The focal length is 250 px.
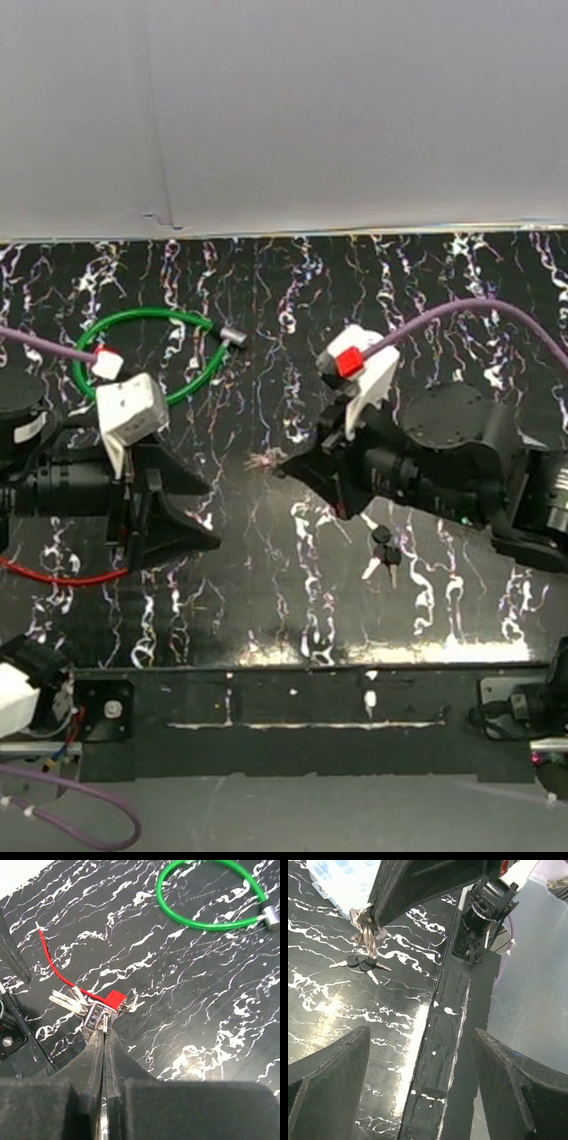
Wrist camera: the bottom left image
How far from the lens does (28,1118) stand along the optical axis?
1.15 inches

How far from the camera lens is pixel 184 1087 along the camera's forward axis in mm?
34

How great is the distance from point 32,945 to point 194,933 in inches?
13.68

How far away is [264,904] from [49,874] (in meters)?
0.494

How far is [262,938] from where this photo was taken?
0.502 metres

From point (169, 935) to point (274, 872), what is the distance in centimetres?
25.3

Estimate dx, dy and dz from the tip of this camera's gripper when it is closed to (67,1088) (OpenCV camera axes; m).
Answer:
(0.011, -0.007, -0.111)

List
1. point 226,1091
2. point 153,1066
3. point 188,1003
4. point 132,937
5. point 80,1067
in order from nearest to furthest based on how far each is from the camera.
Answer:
point 226,1091 < point 80,1067 < point 153,1066 < point 188,1003 < point 132,937

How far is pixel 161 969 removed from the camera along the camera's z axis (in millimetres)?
496

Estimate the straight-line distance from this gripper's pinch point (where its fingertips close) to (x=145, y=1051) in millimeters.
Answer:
304

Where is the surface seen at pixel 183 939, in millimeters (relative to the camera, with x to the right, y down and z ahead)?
(83, -119, 515)

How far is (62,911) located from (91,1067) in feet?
1.833

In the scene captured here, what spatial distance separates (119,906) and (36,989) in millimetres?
255

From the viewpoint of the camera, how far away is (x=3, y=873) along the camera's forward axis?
0.598m

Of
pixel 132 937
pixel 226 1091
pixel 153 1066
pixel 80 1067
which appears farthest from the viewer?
pixel 132 937

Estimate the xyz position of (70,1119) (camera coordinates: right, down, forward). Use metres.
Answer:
(-0.011, 0.019, 0.039)

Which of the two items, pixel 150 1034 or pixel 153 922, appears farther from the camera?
pixel 153 922

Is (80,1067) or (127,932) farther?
(127,932)

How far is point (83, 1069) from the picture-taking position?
0.084 meters

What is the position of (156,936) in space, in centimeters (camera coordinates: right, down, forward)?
(3.2, -12.8, 52.3)

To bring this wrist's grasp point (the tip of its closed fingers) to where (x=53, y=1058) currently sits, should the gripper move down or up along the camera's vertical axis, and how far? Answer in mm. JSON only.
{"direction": "down", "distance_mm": 87}

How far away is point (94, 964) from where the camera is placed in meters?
0.512

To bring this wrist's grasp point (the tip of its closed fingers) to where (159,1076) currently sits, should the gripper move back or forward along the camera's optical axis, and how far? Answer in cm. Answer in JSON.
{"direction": "forward", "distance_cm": 27.8}

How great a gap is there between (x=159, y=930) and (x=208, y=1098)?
1.698 ft

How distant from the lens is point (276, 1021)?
44.5cm

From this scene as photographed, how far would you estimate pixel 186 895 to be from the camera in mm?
553
